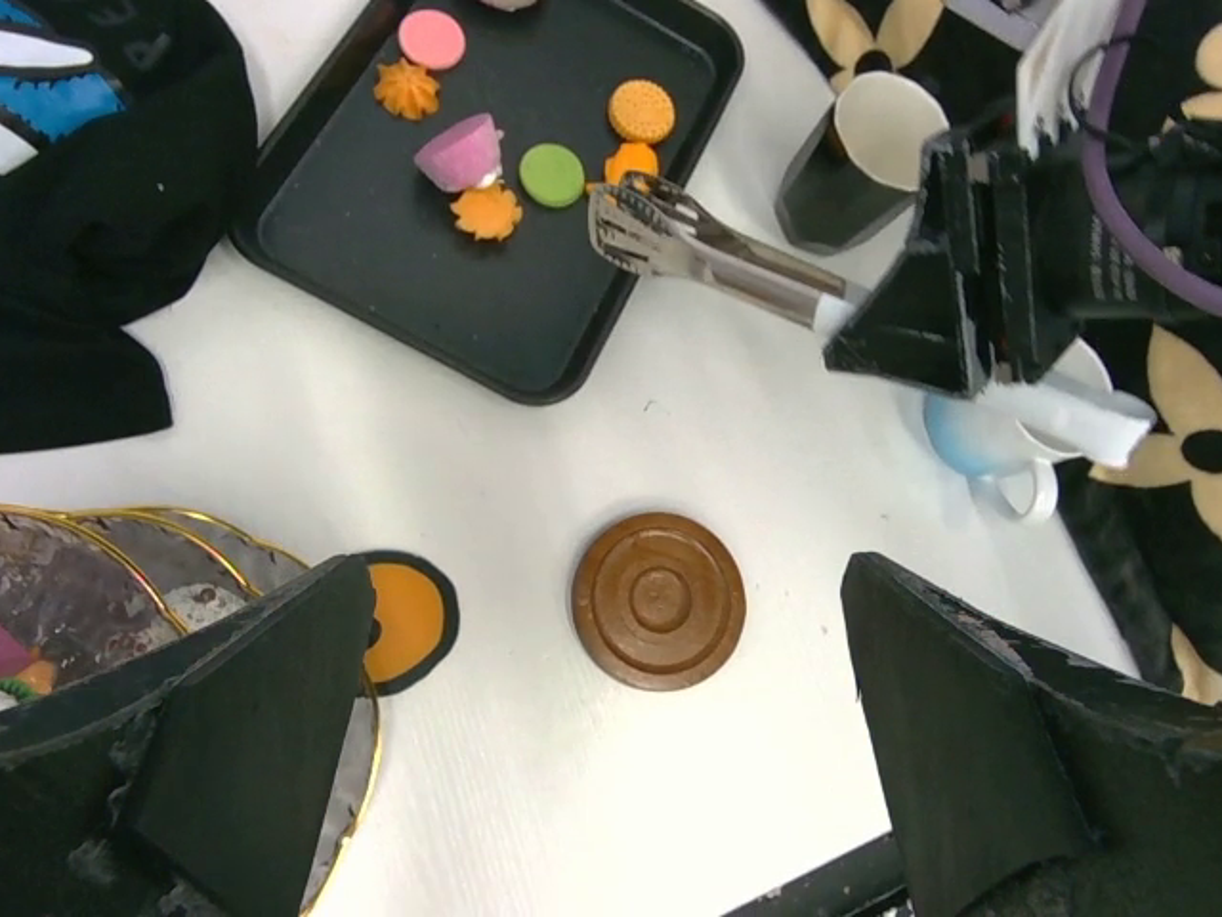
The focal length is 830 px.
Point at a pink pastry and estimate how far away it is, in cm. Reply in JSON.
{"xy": [459, 157], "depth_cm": 50.9}
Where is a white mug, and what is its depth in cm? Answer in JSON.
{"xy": [988, 447], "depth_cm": 54.3}
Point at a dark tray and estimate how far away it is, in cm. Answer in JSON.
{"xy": [505, 306], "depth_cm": 53.6}
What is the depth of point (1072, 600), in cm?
59.2
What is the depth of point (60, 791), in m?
0.064
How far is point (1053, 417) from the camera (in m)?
0.328
